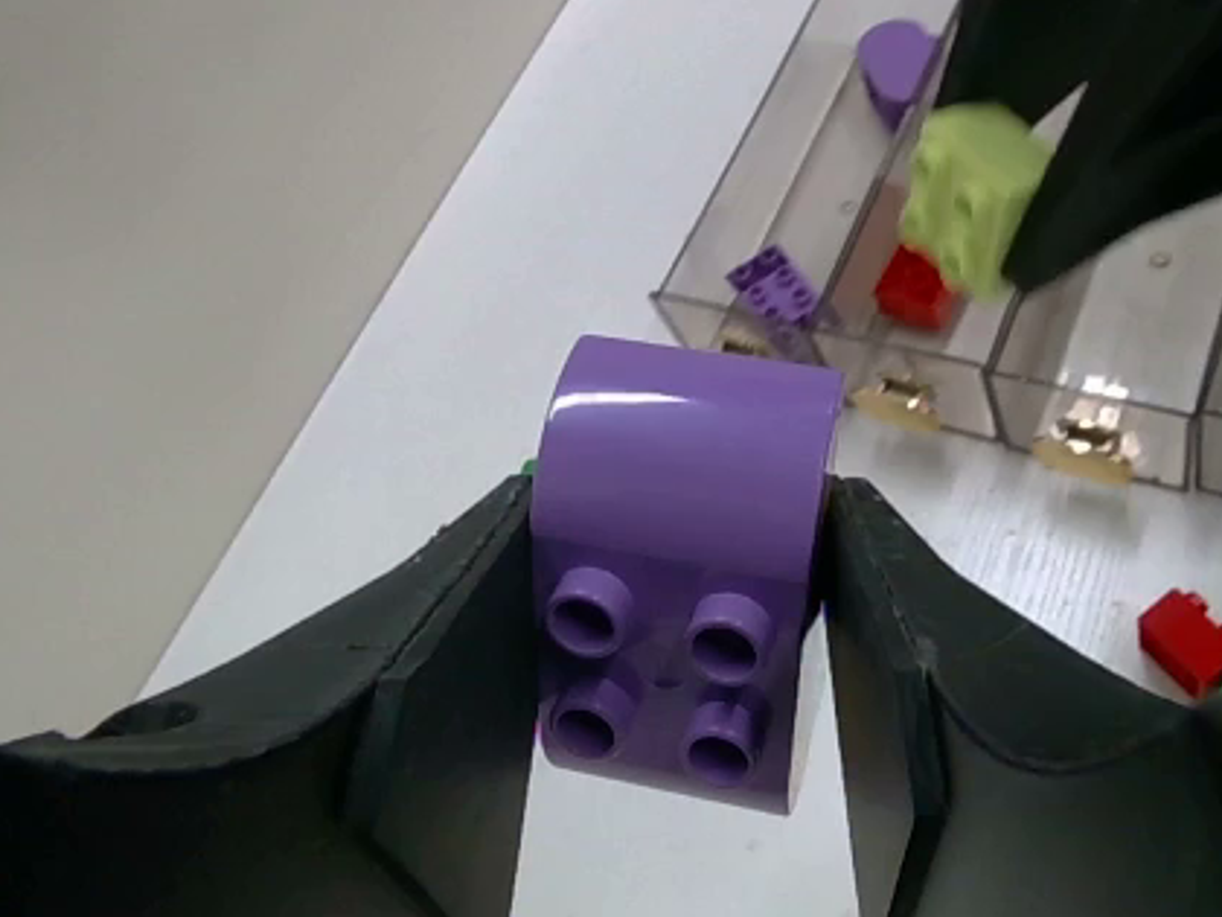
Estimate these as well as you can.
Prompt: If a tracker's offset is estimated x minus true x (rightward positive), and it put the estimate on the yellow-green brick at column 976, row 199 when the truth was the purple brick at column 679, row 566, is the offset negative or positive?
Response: positive

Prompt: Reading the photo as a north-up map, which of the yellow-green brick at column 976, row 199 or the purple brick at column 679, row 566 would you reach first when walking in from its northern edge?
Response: the yellow-green brick

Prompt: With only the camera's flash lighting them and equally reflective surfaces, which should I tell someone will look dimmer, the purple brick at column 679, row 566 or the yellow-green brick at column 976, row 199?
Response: the yellow-green brick

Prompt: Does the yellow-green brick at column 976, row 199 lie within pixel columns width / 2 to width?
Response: yes

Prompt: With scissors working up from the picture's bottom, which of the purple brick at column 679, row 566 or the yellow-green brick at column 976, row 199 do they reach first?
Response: the purple brick

